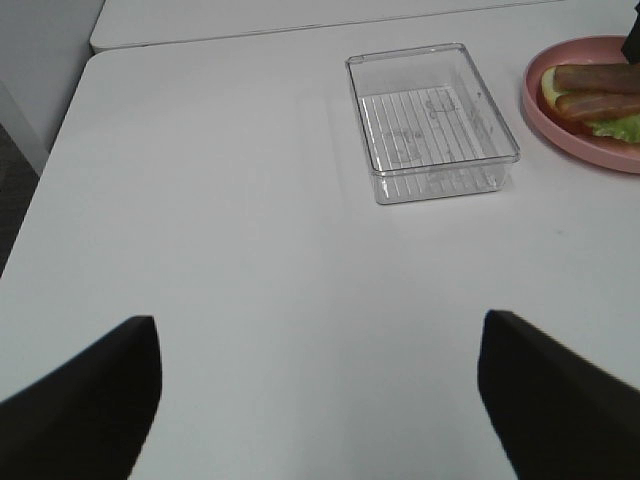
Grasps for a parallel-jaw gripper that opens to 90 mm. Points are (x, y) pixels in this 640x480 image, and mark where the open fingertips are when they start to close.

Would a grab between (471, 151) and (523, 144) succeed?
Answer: No

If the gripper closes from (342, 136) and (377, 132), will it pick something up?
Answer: Yes

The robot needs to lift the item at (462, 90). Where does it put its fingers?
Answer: [[452, 111], [500, 102]]

